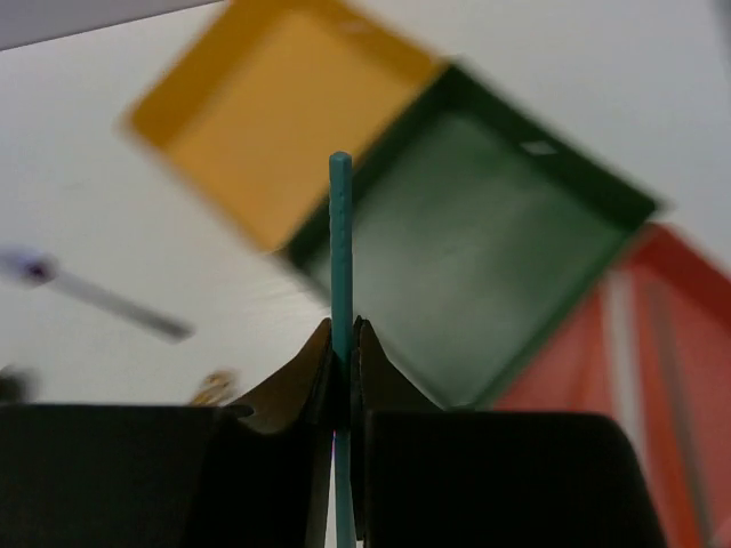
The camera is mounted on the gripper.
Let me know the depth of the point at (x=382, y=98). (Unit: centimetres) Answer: 40.0
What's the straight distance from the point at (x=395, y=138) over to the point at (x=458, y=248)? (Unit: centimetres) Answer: 10.4
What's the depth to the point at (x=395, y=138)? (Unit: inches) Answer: 14.5
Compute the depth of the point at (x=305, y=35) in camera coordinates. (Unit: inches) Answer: 16.7
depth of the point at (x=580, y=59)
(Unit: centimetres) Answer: 37.6
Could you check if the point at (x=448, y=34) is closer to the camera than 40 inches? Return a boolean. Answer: true
